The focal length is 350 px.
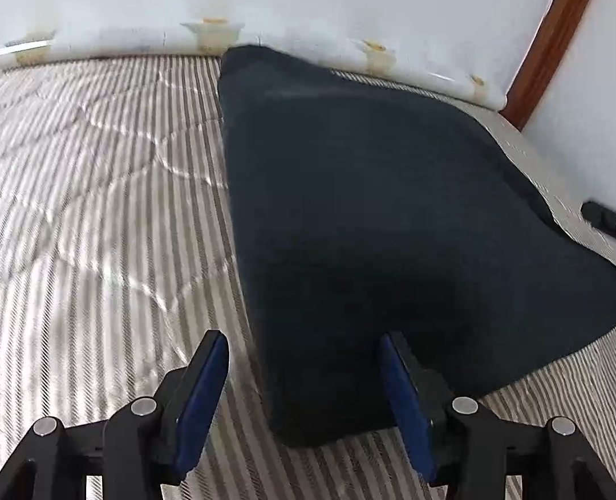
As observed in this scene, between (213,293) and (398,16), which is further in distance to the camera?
(398,16)

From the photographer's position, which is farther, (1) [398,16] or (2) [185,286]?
(1) [398,16]

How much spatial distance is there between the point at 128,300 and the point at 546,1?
891 millimetres

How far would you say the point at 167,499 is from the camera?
113mm

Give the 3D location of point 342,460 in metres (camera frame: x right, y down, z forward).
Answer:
(0.017, 0.100, 0.144)

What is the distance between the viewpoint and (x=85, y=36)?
0.30 meters

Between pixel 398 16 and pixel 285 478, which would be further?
pixel 398 16

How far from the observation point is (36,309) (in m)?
0.15

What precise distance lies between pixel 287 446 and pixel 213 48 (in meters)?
0.43

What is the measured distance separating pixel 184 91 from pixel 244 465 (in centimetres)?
33.7

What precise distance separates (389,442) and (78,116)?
35.2cm

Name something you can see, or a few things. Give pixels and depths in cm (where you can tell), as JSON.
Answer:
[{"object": "striped mattress", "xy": [53, 206], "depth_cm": 19.1}, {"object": "dark navy garment", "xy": [377, 217]}]

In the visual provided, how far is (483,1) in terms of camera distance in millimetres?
469

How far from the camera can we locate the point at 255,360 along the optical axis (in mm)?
168

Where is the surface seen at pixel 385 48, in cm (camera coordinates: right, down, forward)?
(12.5, -32.2, 48.6)

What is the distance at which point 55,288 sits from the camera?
15.8cm

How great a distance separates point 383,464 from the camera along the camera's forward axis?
0.15m

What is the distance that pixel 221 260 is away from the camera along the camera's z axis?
0.20 metres
